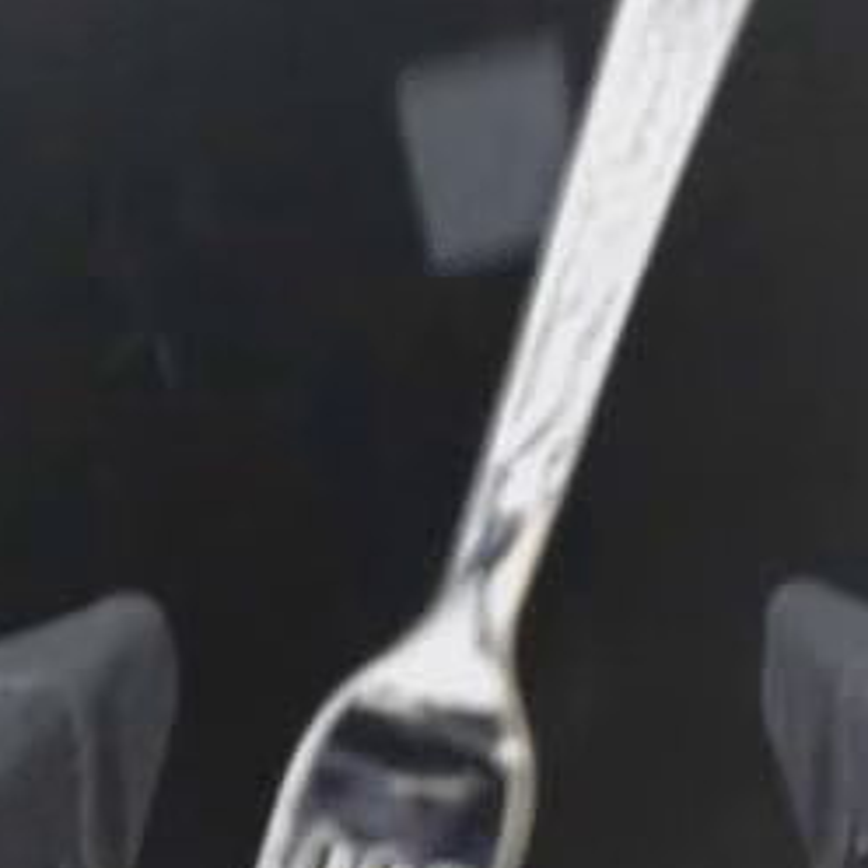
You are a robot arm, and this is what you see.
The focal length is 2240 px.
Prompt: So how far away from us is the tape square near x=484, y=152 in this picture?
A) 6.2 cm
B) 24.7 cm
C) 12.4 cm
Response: B

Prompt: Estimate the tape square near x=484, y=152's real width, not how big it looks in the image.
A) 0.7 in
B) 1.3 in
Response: A

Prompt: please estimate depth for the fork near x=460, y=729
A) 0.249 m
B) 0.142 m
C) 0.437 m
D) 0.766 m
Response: A

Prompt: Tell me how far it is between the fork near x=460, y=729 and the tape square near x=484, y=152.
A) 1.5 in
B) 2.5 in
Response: B

